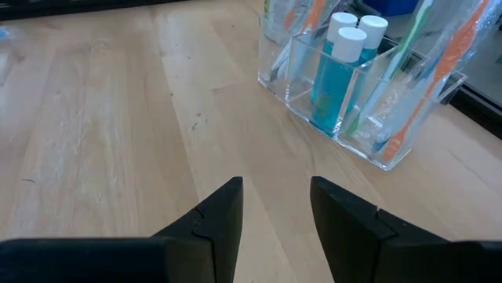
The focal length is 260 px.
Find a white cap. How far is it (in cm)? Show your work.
Pixel: (347, 48)
Edges: (343, 62), (354, 27)
Apparent size = √((354 - 343)² + (62 - 27)²) = 37 px
Real size ≈ 2.8 cm
Depth = focal length · real size / apparent size = 260 · 2.8 / 37 = 19.7 cm
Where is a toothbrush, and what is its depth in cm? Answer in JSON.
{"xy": [463, 39], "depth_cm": 17.2}
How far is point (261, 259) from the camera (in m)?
0.176
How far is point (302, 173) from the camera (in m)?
0.226
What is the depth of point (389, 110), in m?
0.211
